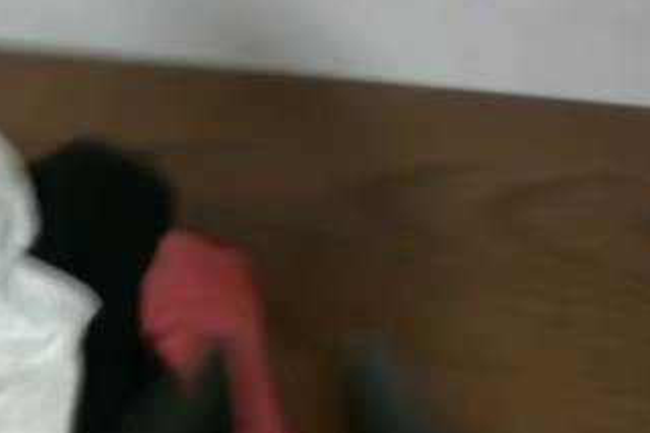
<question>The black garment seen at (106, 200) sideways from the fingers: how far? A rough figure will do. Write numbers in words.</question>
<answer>left by one hundred fifteen millimetres</answer>
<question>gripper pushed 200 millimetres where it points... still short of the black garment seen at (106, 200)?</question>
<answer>yes</answer>
